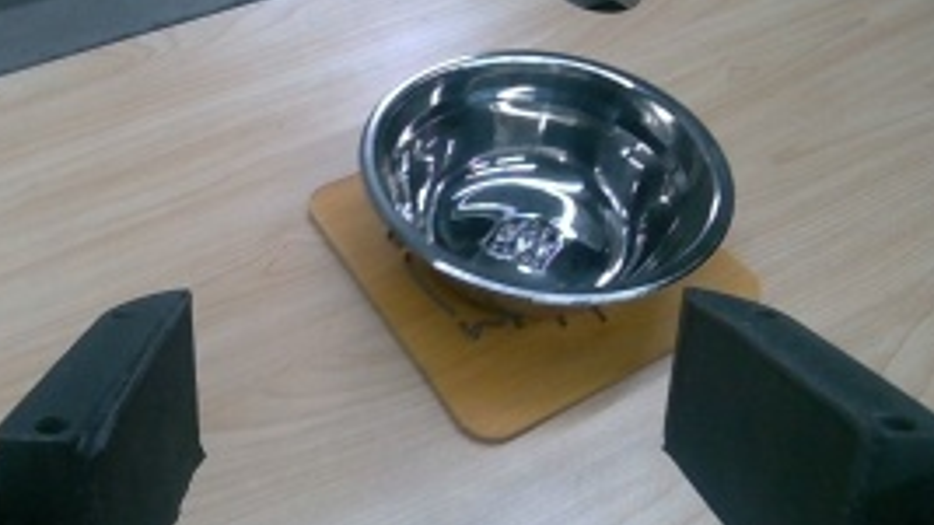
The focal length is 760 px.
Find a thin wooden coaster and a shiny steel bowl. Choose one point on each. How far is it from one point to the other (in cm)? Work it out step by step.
Thin wooden coaster: at (512, 365), depth: about 27.8 cm
Shiny steel bowl: at (550, 180), depth: about 32.0 cm
Gap in the image plane: about 7.8 cm
Depth gap = 32.0 - 27.8 = 4.2 cm
Total distance = sqrt(gap in the image plane^2 + depth gap^2) = sqrt(7.8^2 + 4.2^2) = 8.9 cm
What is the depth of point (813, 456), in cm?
7.4
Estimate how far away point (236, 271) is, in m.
0.310
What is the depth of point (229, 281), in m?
0.306
